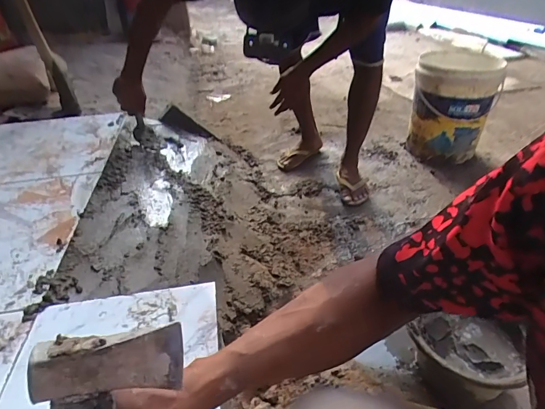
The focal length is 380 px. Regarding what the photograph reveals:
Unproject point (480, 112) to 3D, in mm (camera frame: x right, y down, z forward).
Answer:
(779, -345, 1431)

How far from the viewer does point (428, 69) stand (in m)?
1.547

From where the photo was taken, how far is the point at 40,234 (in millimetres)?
838

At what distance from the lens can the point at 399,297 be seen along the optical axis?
1.146 ft

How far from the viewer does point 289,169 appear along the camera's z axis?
1604 millimetres

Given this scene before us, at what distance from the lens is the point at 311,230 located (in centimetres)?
124.2

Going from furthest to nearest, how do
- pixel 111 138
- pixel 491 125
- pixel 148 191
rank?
1. pixel 491 125
2. pixel 111 138
3. pixel 148 191

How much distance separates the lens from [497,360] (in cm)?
72.6

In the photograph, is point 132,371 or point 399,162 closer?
point 132,371

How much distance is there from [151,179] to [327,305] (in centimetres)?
87.8

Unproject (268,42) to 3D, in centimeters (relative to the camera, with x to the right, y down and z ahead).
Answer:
(-0.9, -35.1, 82.8)

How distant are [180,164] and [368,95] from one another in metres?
0.697

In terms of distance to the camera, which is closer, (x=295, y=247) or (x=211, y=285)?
(x=211, y=285)

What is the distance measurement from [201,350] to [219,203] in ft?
2.152

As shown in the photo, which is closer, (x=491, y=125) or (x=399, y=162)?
(x=399, y=162)

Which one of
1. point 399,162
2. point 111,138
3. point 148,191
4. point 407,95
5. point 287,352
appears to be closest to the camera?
point 287,352

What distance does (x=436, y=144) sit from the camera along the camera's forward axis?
1538mm

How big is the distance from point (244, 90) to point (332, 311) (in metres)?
2.436

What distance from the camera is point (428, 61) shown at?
1.556 m

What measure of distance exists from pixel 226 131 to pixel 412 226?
3.528ft

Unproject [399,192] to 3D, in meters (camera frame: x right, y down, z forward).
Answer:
(0.471, -0.045, 1.421)

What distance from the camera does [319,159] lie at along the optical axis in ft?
5.558

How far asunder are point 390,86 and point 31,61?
1958 millimetres
